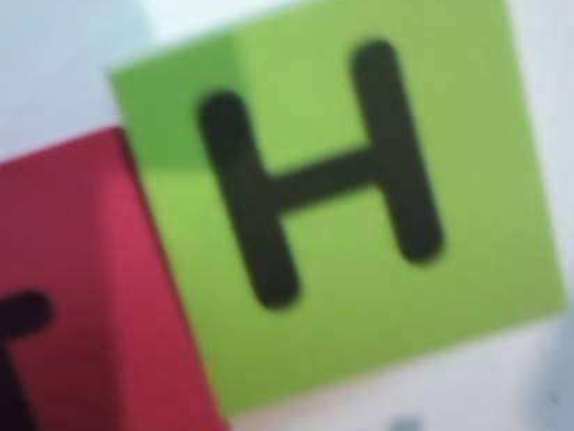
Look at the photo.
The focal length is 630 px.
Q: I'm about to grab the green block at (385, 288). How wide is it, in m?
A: about 0.051 m
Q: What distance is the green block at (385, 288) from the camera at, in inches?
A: about 3.4 in
